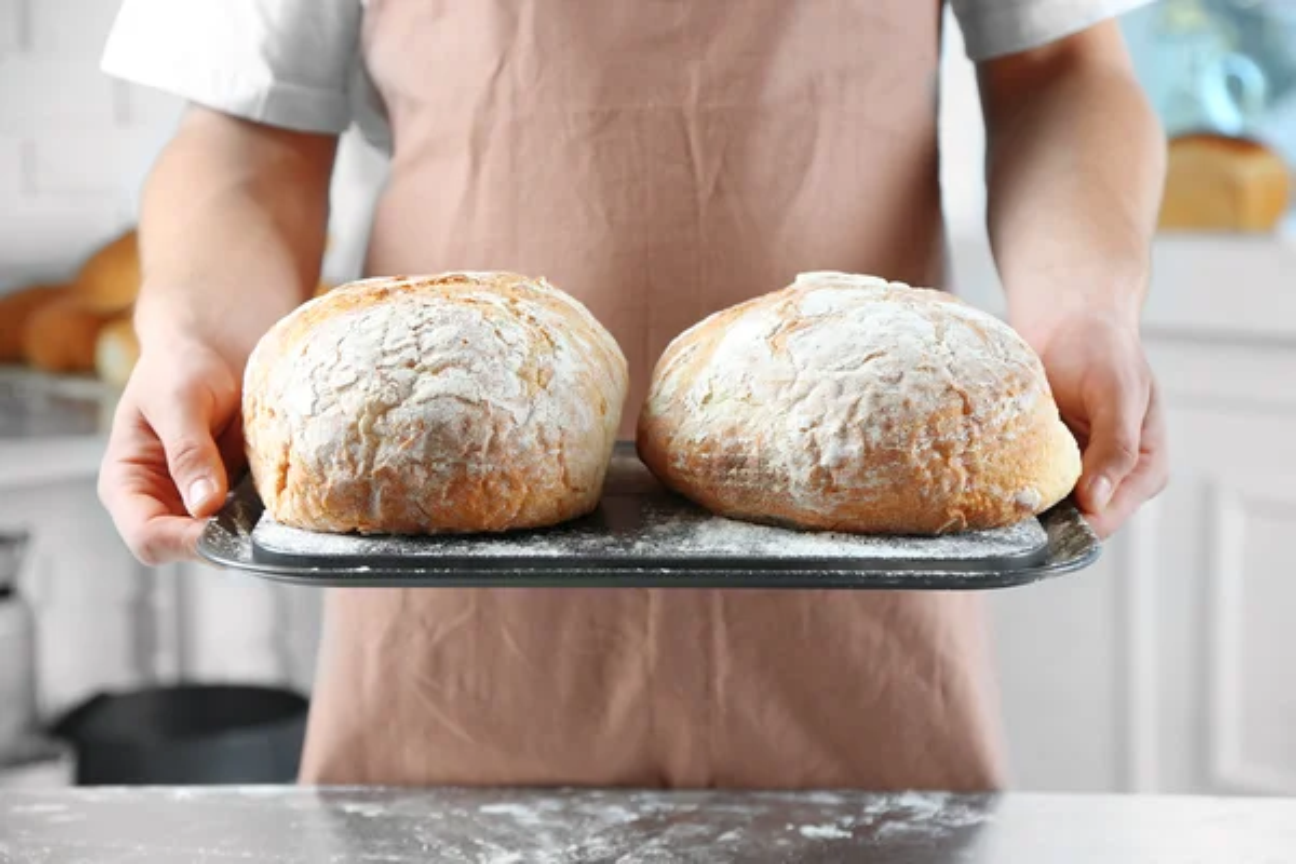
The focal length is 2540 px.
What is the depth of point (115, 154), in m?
2.629
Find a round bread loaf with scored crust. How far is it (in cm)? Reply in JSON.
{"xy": [858, 411], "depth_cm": 113.1}
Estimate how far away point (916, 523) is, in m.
1.127
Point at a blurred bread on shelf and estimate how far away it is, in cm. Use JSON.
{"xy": [1223, 186], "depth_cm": 222.1}
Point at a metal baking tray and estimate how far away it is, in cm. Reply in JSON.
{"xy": [646, 554], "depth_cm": 108.7}
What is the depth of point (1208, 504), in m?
2.161
